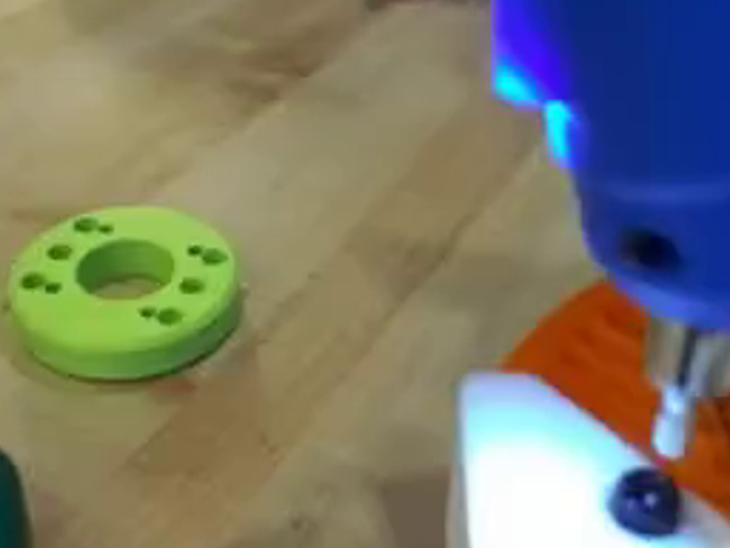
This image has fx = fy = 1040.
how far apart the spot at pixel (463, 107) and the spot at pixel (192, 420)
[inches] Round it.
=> approx. 11 inches
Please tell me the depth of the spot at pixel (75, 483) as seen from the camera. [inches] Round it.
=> approx. 14 inches
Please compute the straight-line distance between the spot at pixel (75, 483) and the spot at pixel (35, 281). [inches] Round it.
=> approx. 4 inches
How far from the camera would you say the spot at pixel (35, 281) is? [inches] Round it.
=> approx. 16 inches
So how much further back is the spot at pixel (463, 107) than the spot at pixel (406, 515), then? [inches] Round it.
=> approx. 9 inches
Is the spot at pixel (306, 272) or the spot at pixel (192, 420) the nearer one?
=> the spot at pixel (192, 420)
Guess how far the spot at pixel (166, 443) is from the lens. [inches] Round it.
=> approx. 15 inches
